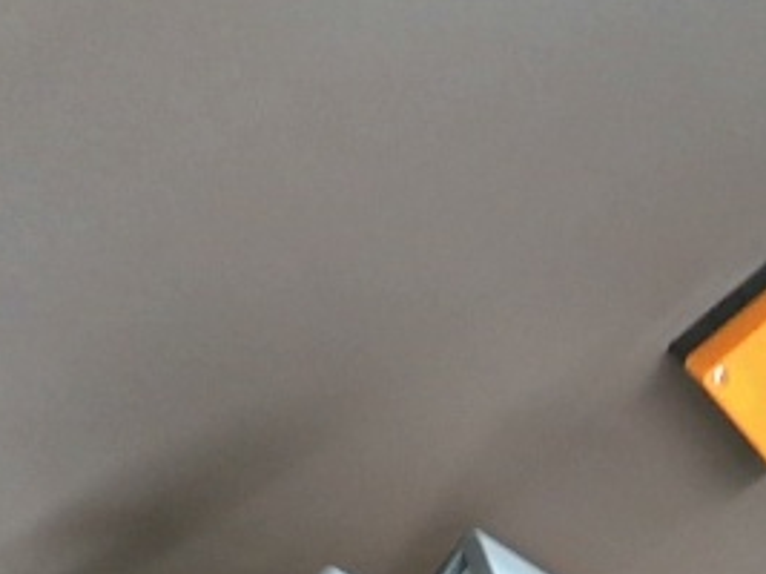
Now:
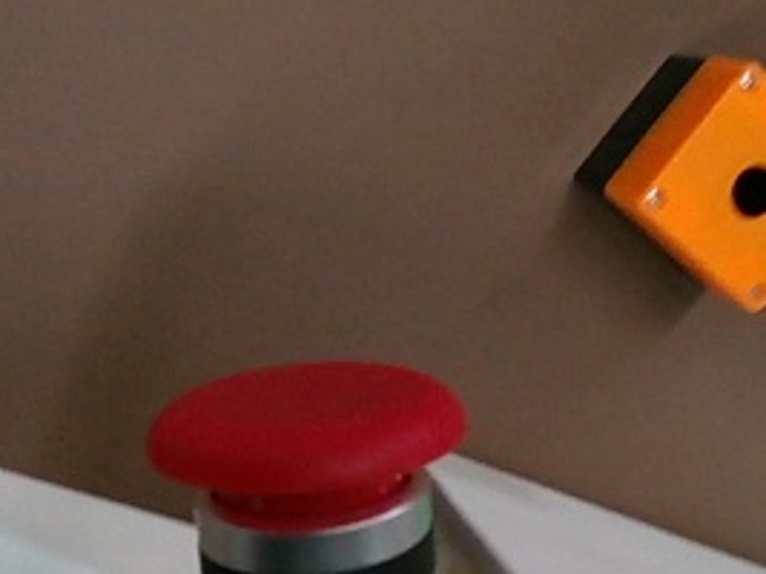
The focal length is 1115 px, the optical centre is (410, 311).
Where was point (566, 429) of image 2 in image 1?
[628, 563]
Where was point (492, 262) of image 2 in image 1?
[584, 405]
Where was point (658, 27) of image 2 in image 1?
[759, 235]
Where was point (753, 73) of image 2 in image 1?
out of view
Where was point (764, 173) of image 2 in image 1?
out of view
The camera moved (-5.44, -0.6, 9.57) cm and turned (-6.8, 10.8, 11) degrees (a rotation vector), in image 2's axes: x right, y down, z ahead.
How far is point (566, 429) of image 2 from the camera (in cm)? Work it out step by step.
Same point in image 1: (628, 563)
Lens distortion: small
Without the rotation = (628, 563) rotated by (6.8, -10.8, -11) degrees = (444, 399)
Disparity in x = 444 - 566 = -122 px
Pixels from centre = 444 - 410 = 34 px
Depth = (focal length * move right - pixels from centre * move ahead) / disparity = (1115 * (-5.44) - 34 * 9.57) / (-122) = (-6065.6 - 325.38) / (-122) = -6390.98 / (-122) = 52.4 cm
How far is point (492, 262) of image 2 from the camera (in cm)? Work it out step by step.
Same point in image 1: (584, 405)
Lens distortion: small
Without the rotation = (584, 405) rotated by (6.8, -10.8, -11) degrees = (375, 258)
Disparity in x = 375 - 492 = -117 px
Pixels from centre = 375 - 410 = -35 px
Depth = (focal length * move right - pixels from centre * move ahead) / disparity = (1115 * (-5.44) - (-35) * 9.57) / (-117) = (-6065.6 - (-334.95)) / (-117) = -5730.65 / (-117) = 49.0 cm
